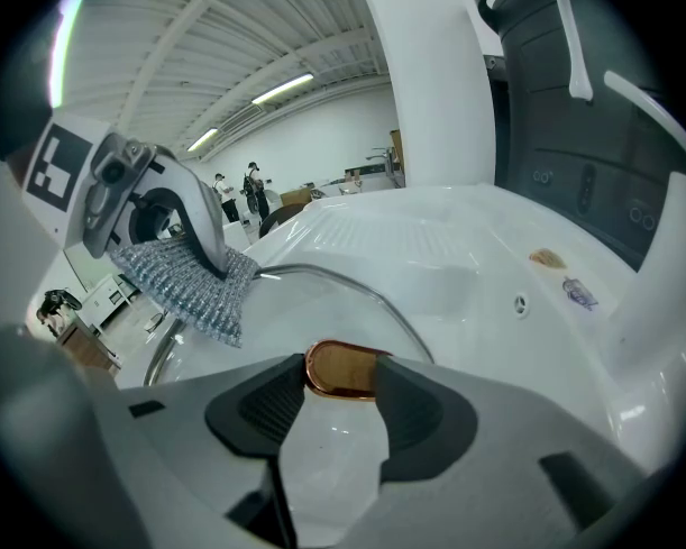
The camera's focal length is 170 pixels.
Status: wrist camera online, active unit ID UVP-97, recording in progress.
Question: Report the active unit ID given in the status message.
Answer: UVP-97

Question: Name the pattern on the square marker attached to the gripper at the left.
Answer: Black and white blocks

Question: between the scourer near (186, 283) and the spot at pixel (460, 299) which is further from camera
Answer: The spot at pixel (460, 299).

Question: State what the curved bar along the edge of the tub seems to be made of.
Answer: It seems to be made of shiny metal.

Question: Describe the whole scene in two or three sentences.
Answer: A gripper with dark fingertips holds a rounded copper-coloured object over a glossy white tub, while a second gripper on the left holds a grey textured cloth or pad. Two stains or drawn marks are on the tub's right side. Behind it is a large white room with strip lights on the ceiling and people standing in the distance.

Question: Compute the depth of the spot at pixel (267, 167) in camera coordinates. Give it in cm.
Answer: 377.6 cm.

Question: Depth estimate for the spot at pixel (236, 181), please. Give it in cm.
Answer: 412.9 cm.

